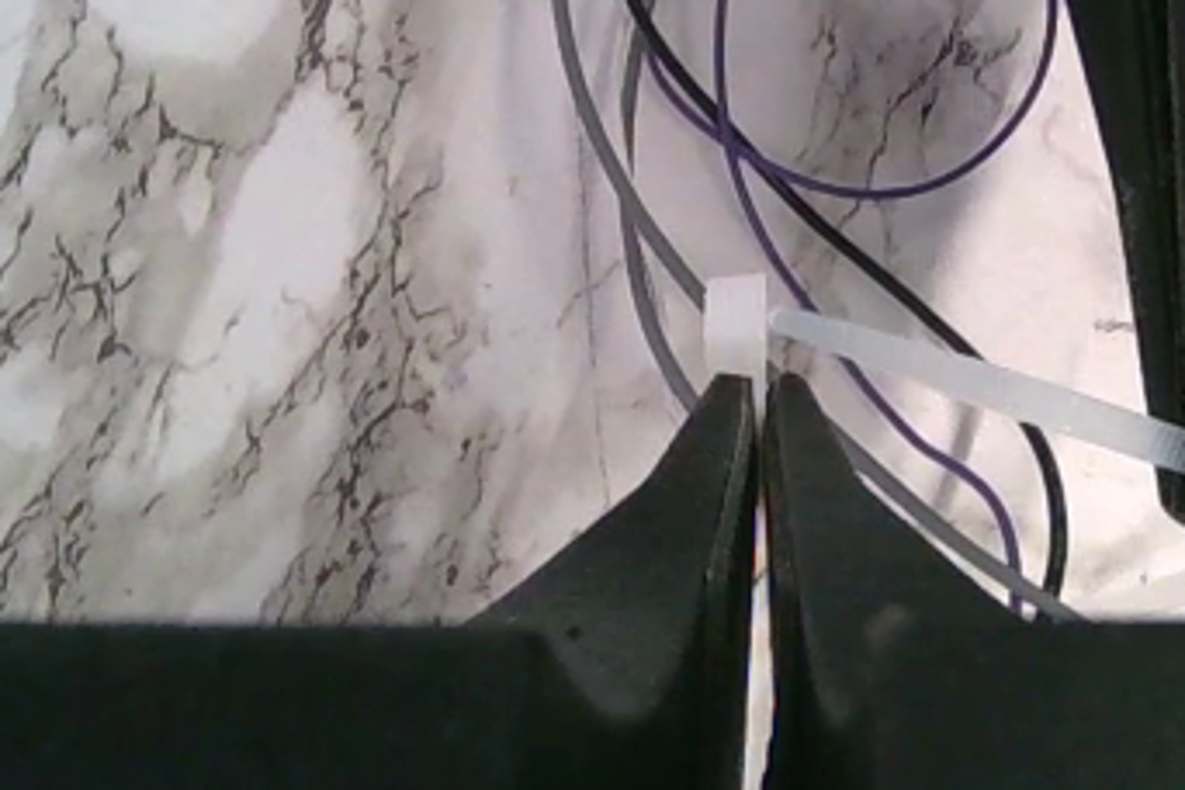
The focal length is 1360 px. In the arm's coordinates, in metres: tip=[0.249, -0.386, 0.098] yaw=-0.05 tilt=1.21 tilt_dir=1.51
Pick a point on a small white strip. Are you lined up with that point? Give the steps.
Small white strip: at (1120, 434)
Where the gripper would land if it went straight down: (731, 506)
Offset right in the image ≈ 0.043 m
Offset up in the image ≈ -0.005 m, ignoring height (the point only appears above the landing spot because of the viewpoint)
Image right, in the arm's axes = (cos(yaw), sin(yaw)) = (cos(-0.05), sin(-0.05)) = (0.999, -0.050)
Image up, in the arm's axes = (-sin(yaw), cos(yaw)) = (0.050, 0.999)
Move = offset right × image right + offset up × image up = 0.043 × (0.999, -0.050) + (-0.005) × (0.050, 0.999) = (0.043, -0.007) m
New position = tip + move = (0.249, -0.386) + (0.043, -0.007) = (0.292, -0.393) m
Length of the move = √(0.043² + (-0.007)²) = 0.044 m
Lined up (within 0.02 m)? 0.044 ≥ 0.02, so no
